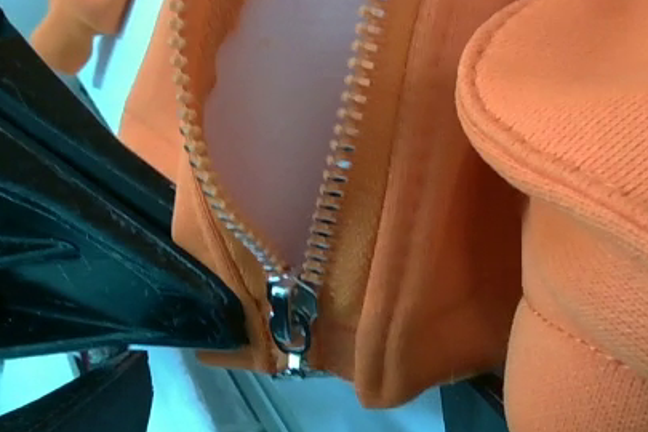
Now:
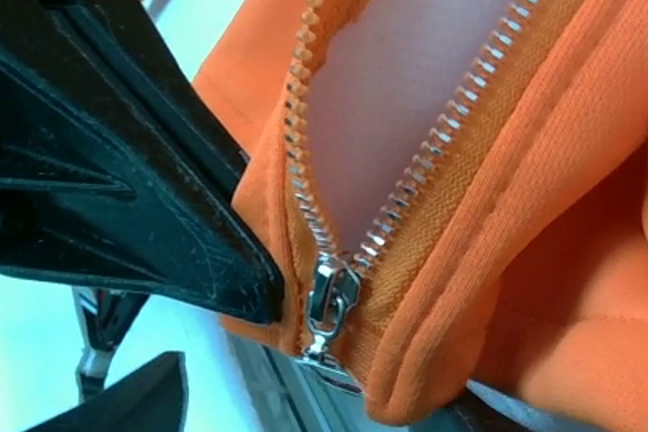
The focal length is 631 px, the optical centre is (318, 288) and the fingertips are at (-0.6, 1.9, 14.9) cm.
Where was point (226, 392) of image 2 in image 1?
out of view
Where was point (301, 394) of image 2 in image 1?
[275, 428]
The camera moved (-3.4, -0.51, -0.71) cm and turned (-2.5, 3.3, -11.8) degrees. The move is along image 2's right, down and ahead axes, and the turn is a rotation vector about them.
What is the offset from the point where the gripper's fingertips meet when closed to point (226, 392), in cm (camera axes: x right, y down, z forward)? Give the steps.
Same point in image 1: out of view, so can't triangulate
Estimated depth ≈ 26.2 cm
Right of the camera = (x − centre x) × depth / focal length = (226 − 318) × 26.2 / 631 = -3.8 cm
Down from the camera = (y − centre y) × depth / focal length = (392 − 288) × 26.2 / 631 = 4.3 cm
Offset = (right, down, depth) − fingertips = (-3.8, 4.3, 26.2) − (-0.6, 1.9, 14.9) = (-3.2, 2.4, 11.3) cm
Would the fingertips close on that exact spot? no
